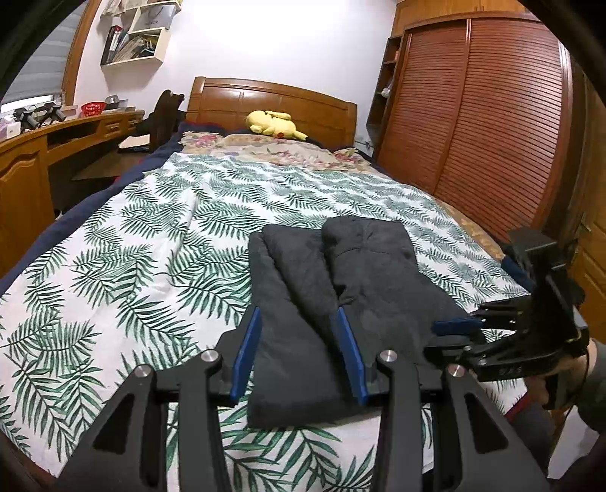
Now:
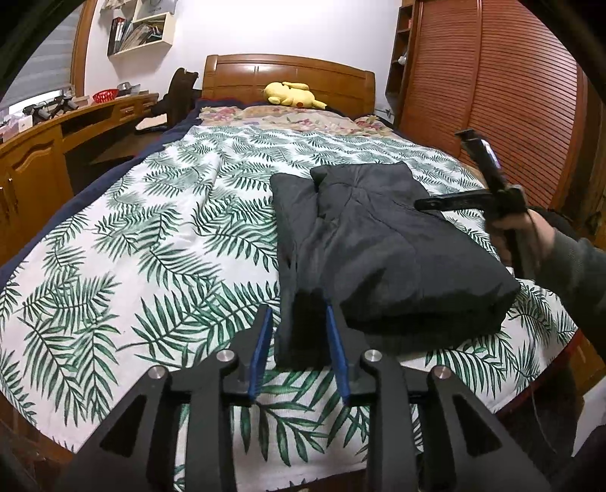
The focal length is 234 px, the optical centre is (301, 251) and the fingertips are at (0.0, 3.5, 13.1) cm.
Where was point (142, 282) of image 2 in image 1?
[121, 336]
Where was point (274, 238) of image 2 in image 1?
[245, 293]
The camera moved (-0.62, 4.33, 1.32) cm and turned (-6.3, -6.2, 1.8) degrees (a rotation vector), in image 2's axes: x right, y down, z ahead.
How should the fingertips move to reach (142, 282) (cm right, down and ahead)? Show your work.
Same point in image 1: (121, 336)
Lens distortion: too large to triangulate
Estimated depth ≈ 19.7 cm
Right of the camera ≈ -16.3 cm
Down from the camera ≈ 3.1 cm
From the fingertips = (right, down, depth) - fingertips = (-16.3, 3.1, 19.7) - (0.0, 3.5, 13.1) = (-16.3, -0.4, 6.6) cm
Between the fingers? no
